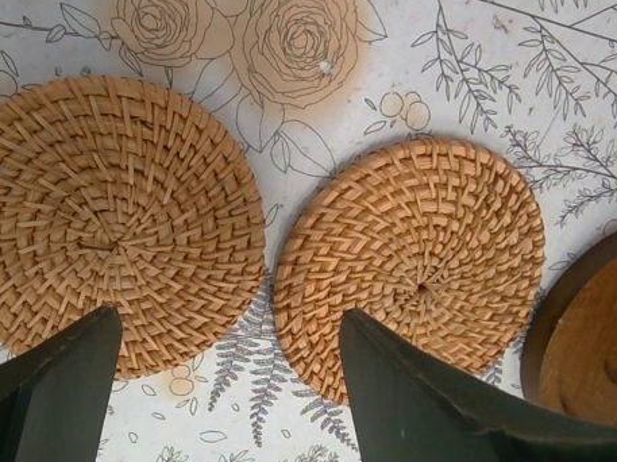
- Along the direction of approach, how far does the woven coaster seen at (100, 191) lie ahead of the tips (mm)? A rough figure will do.
- approx. 32mm
- What lateral offset do the fingertips have to make up to be aligned with the wooden coaster seen at (602, 322) (mm)? A rough figure will do.
- right: 151mm
- Tell me which way, left or right, the TCP should go for the woven coaster seen at (100, 191).
- left
- How far is the wooden coaster seen at (602, 322) in front of your fingers, counting only the gripper's forward direction (mm)? A rough figure will do.
- approx. 32mm
